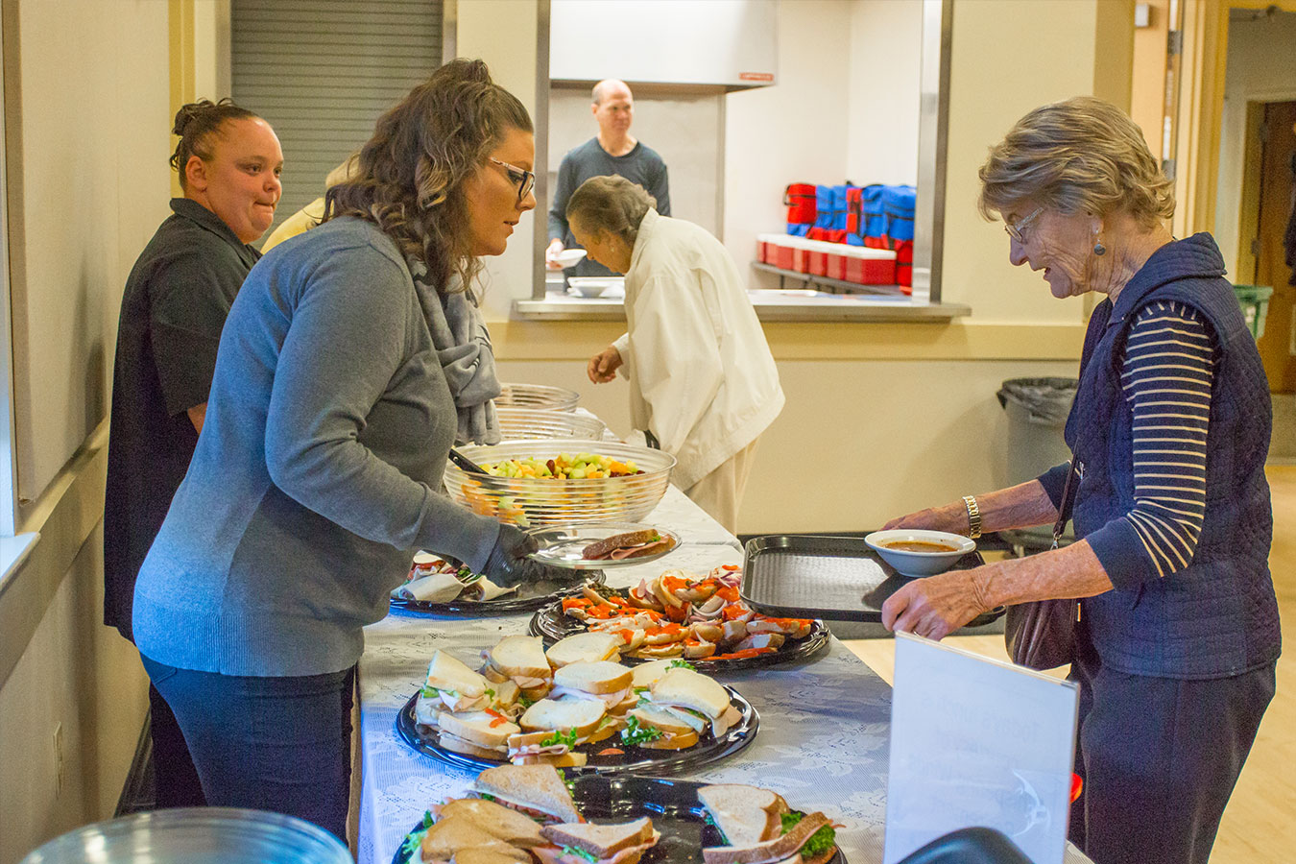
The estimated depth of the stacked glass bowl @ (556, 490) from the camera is 2997 mm.
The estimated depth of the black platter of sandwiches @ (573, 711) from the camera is 2206 mm.
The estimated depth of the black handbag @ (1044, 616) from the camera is 2408 mm.
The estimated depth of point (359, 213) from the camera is 2348 mm.
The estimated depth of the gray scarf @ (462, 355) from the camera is 2534 mm.
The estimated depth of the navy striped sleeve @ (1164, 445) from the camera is 2229 mm.
